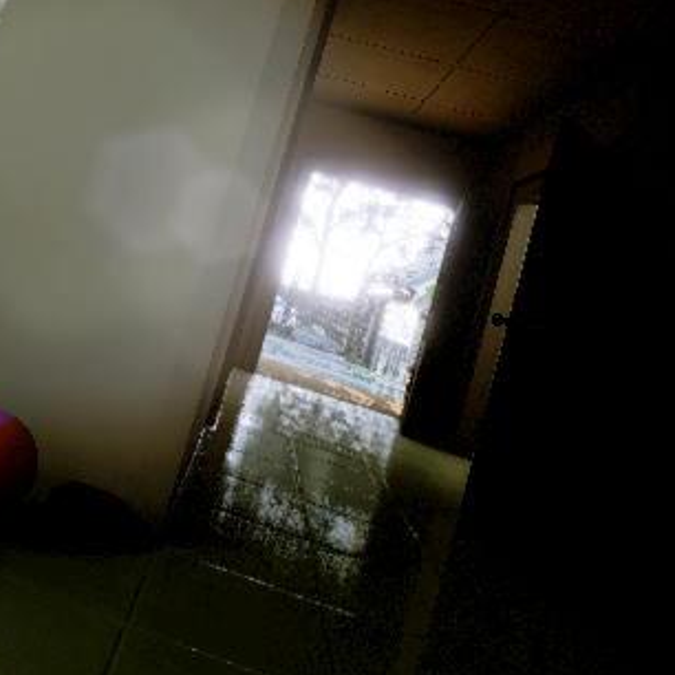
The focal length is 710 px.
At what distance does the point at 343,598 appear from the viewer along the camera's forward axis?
236 cm

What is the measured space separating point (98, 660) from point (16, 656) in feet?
0.57

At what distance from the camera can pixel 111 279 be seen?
2138 mm

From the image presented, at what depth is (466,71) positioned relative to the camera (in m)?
5.29

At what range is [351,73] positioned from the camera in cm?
589

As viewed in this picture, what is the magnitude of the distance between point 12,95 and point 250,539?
169 cm

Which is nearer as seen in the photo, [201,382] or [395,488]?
[201,382]

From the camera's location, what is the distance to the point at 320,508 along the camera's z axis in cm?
325

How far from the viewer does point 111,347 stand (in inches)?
84.8

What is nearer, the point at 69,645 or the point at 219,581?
the point at 69,645

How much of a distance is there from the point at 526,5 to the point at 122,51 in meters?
2.82

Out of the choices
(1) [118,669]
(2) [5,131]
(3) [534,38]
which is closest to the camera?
(1) [118,669]

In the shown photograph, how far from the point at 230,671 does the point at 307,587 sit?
0.65 m

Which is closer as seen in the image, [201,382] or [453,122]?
[201,382]

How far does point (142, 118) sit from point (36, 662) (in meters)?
1.49

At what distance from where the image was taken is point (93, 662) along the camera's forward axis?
1.51 metres

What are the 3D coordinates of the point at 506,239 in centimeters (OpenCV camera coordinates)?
(134, -85, 615)

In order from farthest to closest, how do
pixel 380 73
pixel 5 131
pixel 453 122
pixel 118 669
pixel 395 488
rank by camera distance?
1. pixel 453 122
2. pixel 380 73
3. pixel 395 488
4. pixel 5 131
5. pixel 118 669

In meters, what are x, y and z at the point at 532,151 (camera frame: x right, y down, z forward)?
(1.54, -1.53, 5.93)

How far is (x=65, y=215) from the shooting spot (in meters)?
2.11

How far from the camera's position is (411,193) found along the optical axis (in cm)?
713

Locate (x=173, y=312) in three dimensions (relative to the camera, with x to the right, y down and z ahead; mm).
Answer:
(-512, -80, 2166)

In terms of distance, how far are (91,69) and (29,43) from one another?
0.23 meters
